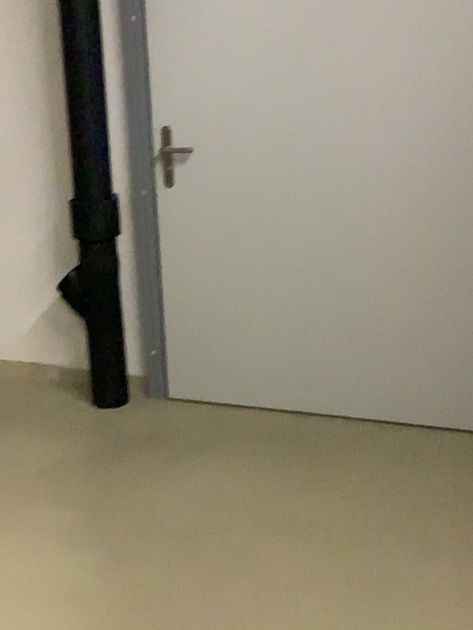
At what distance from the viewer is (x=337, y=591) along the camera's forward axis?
2646 millimetres

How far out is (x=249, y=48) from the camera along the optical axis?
135 inches

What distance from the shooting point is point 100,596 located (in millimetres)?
2649

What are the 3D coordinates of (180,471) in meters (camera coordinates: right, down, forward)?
(-0.19, 0.52, 3.35)

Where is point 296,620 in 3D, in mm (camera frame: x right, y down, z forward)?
(146, 758, 2532)

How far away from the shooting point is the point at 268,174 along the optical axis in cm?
354

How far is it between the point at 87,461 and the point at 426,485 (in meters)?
1.14

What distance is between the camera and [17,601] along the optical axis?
8.65ft

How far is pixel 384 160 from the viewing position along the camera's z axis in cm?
339

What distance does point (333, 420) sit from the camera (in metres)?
3.70

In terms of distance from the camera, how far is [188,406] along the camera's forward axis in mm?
3887

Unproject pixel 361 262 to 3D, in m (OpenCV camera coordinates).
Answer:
(0.44, -0.19, 3.52)

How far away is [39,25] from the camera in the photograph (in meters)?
3.79
